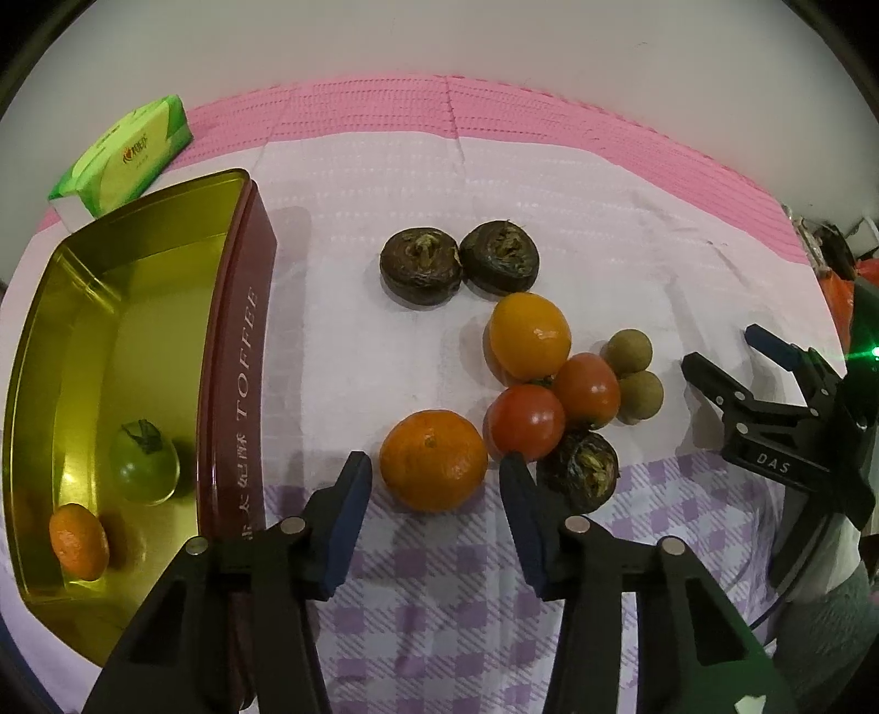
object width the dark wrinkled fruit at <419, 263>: 3.6 cm
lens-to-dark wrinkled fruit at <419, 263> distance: 14.7 cm
